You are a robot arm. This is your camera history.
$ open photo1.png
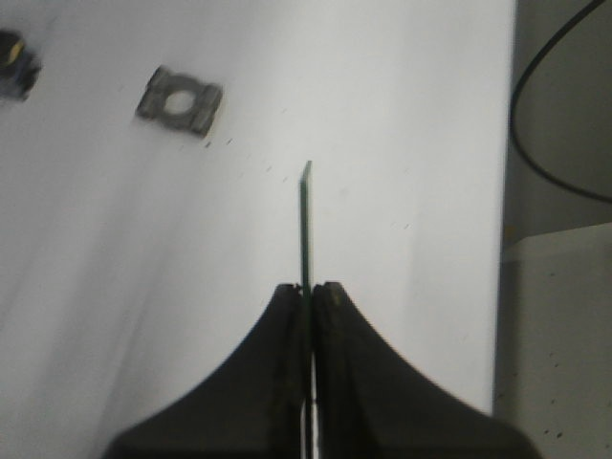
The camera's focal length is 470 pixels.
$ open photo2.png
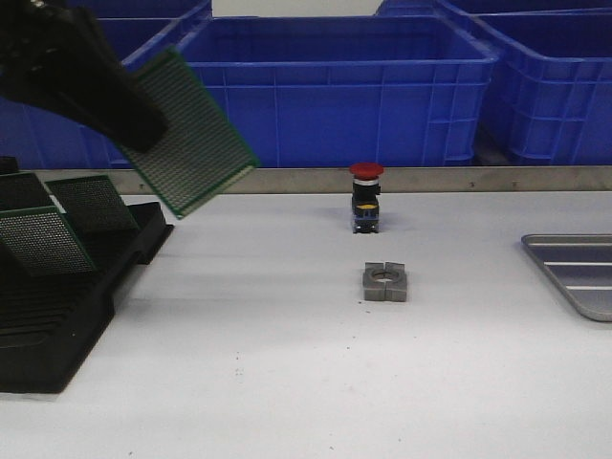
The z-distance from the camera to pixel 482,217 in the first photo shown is 32.1cm.
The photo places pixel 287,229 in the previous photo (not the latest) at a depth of 31.5cm.
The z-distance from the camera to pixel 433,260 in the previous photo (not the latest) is 30.9cm.
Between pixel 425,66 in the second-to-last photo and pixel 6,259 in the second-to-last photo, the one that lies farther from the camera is pixel 425,66 in the second-to-last photo.
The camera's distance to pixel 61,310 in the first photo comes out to 29.1cm.
